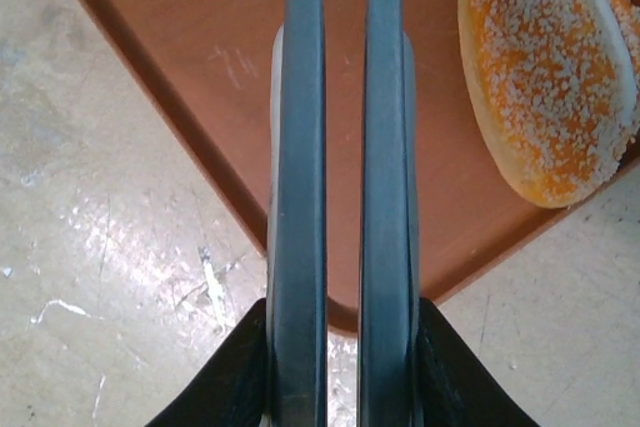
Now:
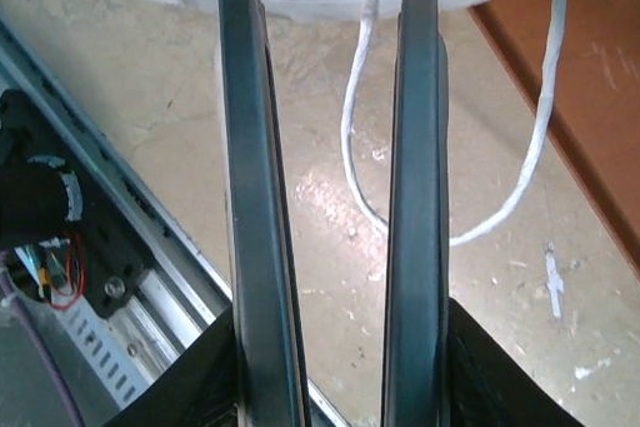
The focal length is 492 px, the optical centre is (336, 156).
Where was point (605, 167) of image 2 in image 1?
[241, 165]
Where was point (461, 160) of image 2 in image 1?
[113, 176]
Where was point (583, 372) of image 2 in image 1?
hidden
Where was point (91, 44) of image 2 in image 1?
out of view
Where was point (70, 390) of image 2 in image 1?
out of view
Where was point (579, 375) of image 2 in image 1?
hidden
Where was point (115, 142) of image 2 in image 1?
out of view
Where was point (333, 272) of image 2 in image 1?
out of view
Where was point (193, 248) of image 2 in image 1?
out of view
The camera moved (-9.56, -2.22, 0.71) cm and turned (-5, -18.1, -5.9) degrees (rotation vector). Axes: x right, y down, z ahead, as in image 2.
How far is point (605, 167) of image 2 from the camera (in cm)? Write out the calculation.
In image 1: (241, 165)
Lens distortion: small
With the camera's turn undone = (241, 165) rotated by (5, 18.1, 5.9) degrees = (399, 120)
Shift in x = 399 − 605 = -206 px
Pixels from centre = 399 − 336 = 63 px
Depth = (focal length × move right − pixels from centre × move ahead) / shift = (492 × (-9.56) − 63 × 0.71) / (-206) = (-4703.52 − 44.73) / (-206) = -4748.25 / (-206) = 23.0 cm
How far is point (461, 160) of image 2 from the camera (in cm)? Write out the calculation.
In image 1: (113, 176)
Lens distortion: small
With the camera's turn undone = (113, 176) rotated by (5, 18.1, 5.9) degrees = (283, 119)
Shift in x = 283 − 461 = -178 px
Pixels from centre = 283 − 336 = -53 px
Depth = (focal length × move right − pixels from centre × move ahead) / shift = (492 × (-9.56) − (-53) × 0.71) / (-178) = (-4703.52 − (-37.63)) / (-178) = -4665.89 / (-178) = 26.2 cm
